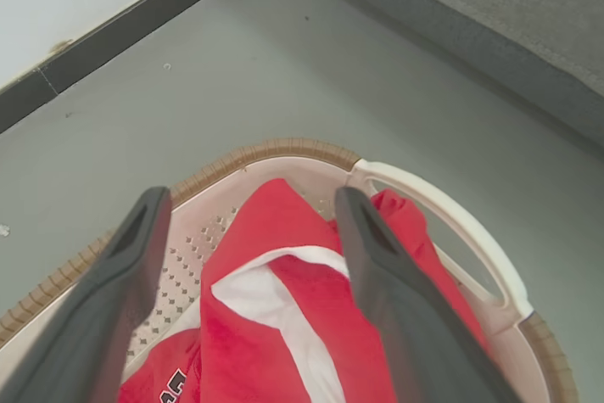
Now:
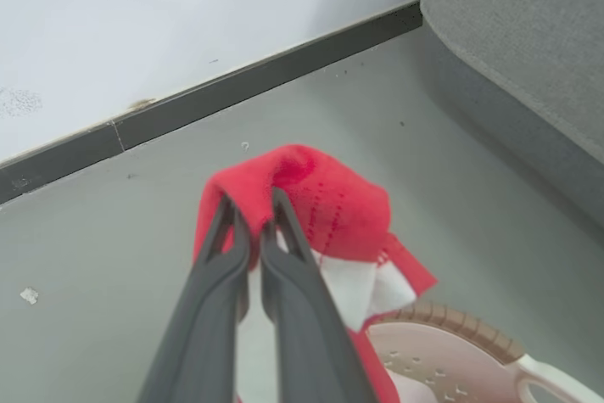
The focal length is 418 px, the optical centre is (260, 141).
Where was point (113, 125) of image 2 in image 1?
[39, 71]
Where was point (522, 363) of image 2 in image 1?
[358, 166]
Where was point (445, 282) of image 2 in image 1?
[356, 145]
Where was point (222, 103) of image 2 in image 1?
[141, 32]
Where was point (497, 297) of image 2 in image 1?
[401, 148]
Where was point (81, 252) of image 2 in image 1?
[40, 186]
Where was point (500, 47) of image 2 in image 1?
out of view
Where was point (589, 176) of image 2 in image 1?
[451, 25]
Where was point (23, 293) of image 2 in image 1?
out of view
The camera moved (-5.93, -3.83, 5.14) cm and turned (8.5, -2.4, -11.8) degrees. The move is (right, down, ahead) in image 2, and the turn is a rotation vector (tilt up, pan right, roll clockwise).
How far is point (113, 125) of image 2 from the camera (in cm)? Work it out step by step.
In image 1: (39, 71)
Lens distortion: small
Corrected for the turn = (39, 71) rotated by (-8.5, 2.4, 11.8) degrees = (77, 94)
Disparity in x = 77 - 113 = -36 px
Pixels from centre = 77 - 260 = -183 px
Depth = (focal length × move right - pixels from centre × move ahead) / disparity = (418 × (-5.93) - (-183) × 5.14) / (-36) = (-2478.74 - (-940.62)) / (-36) = -1538.12 / (-36) = 42.7 cm
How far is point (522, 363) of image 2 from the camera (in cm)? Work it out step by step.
In image 1: (358, 166)
Lens distortion: small
Corrected for the turn = (358, 166) rotated by (-8.5, 2.4, 11.8) degrees = (365, 252)
Disparity in x = 365 - 522 = -157 px
Pixels from centre = 365 - 260 = 105 px
Depth = (focal length × move right - pixels from centre × move ahead) / disparity = (418 × (-5.93) - 105 × 5.14) / (-157) = (-2478.74 - 539.7) / (-157) = -3018.44 / (-157) = 19.2 cm
